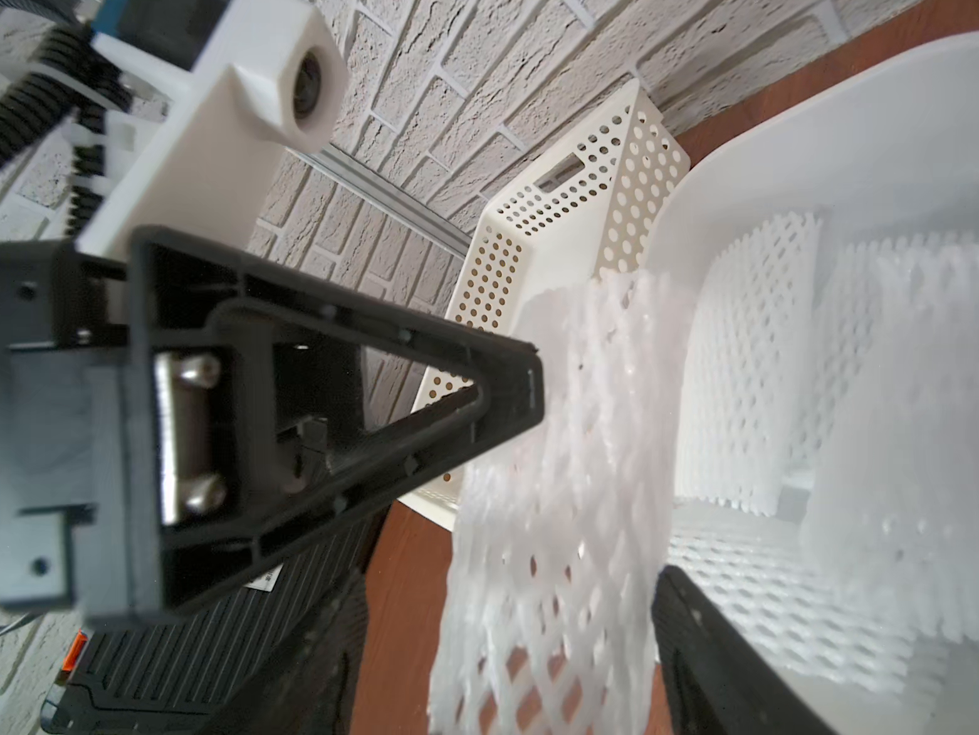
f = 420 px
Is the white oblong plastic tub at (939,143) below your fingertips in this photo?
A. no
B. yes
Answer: A.
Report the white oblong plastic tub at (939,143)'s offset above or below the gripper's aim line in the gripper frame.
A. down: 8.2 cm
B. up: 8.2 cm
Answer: B.
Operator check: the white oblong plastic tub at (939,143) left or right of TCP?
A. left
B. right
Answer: B.
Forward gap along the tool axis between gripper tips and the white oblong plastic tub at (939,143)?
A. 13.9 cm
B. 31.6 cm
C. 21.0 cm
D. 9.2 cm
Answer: A.
